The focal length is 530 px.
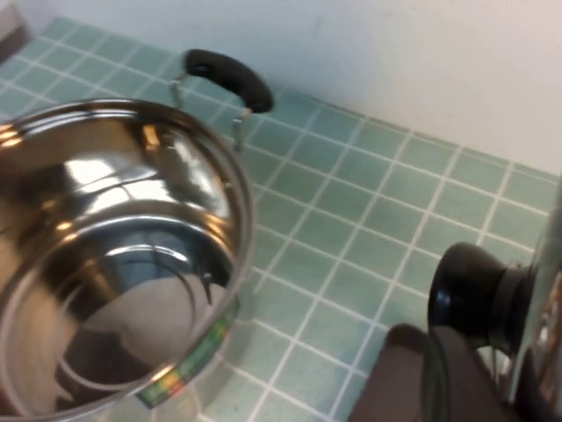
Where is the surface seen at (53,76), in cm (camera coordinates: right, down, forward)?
(-24.2, -15.6, 57.4)

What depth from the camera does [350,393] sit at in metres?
0.395

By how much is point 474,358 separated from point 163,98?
0.505 meters

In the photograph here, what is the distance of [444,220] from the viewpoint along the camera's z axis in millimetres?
468

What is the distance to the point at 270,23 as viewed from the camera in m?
0.533

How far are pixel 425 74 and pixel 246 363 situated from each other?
30.2 centimetres

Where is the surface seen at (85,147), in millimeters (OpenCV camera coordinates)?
(-155, -60, 429)

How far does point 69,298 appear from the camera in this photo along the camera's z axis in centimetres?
43.3

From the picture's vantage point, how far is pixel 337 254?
1.483ft

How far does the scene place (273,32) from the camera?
54.0 centimetres

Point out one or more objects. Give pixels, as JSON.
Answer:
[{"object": "knob", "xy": [470, 285]}]

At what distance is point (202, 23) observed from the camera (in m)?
0.575

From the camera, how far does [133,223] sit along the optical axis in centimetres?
45.2

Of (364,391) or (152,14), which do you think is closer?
(364,391)

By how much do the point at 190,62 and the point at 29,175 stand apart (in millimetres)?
154

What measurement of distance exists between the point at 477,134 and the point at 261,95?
0.729 feet

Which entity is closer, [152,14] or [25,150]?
[25,150]
